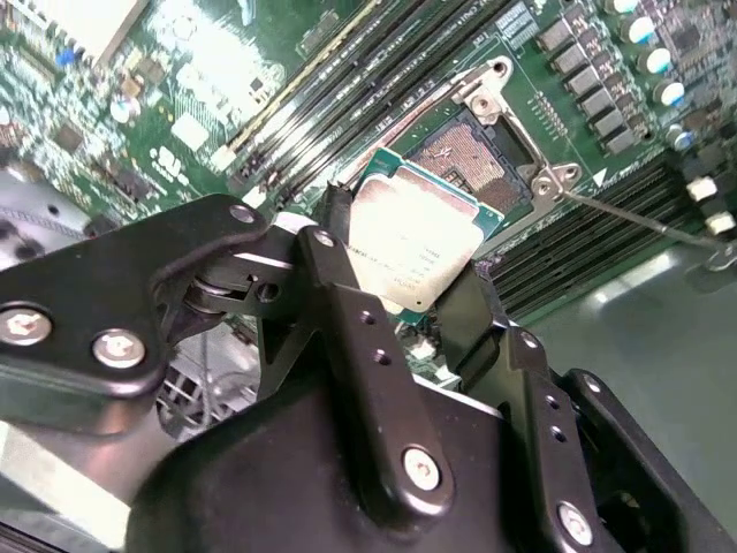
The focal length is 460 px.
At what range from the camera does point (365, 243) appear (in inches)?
5.73

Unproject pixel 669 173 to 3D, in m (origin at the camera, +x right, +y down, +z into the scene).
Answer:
(0.127, -0.042, 0.190)

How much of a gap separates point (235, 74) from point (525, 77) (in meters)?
0.117

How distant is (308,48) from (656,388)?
19.3 centimetres

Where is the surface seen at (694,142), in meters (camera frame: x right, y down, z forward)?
(0.135, -0.054, 0.186)

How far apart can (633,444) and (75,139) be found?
0.784 ft

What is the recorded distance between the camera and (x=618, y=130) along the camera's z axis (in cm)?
18.4

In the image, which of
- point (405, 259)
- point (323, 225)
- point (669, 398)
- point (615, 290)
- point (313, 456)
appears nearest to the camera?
point (313, 456)

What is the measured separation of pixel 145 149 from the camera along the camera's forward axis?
205mm

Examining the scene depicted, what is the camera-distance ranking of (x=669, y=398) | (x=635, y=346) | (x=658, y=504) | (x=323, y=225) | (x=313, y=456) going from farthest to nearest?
(x=635, y=346), (x=669, y=398), (x=323, y=225), (x=658, y=504), (x=313, y=456)

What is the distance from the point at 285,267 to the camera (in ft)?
0.339

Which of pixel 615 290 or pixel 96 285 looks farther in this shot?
pixel 615 290

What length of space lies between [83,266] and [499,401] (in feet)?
0.276

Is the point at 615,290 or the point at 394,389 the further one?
the point at 615,290

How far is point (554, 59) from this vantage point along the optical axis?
17.0 cm

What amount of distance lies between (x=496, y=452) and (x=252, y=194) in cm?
15.1

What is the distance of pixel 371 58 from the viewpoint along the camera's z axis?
17.6cm

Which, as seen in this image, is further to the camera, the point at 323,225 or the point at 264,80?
the point at 264,80

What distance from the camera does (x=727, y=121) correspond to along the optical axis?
0.183 meters

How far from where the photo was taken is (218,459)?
0.182 ft

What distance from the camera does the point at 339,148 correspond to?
197mm

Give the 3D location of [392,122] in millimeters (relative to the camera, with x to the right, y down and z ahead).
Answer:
(10, -63, 191)

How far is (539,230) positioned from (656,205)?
51 millimetres
